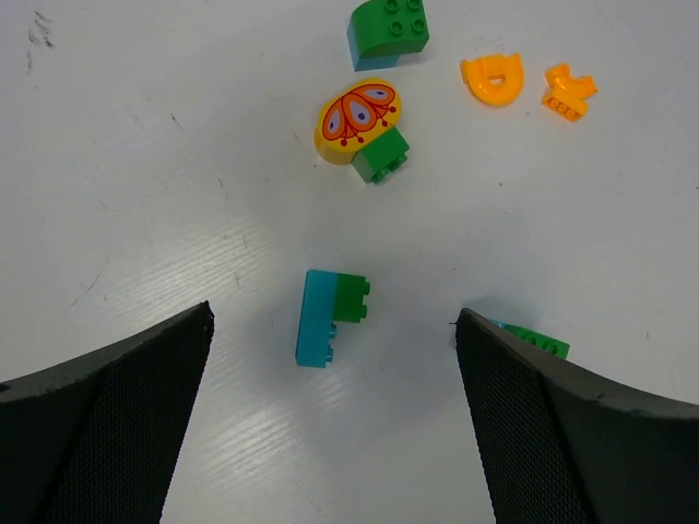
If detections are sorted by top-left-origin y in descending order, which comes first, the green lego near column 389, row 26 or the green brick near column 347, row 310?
the green brick
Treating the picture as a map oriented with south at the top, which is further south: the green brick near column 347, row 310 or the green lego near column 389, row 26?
the green lego
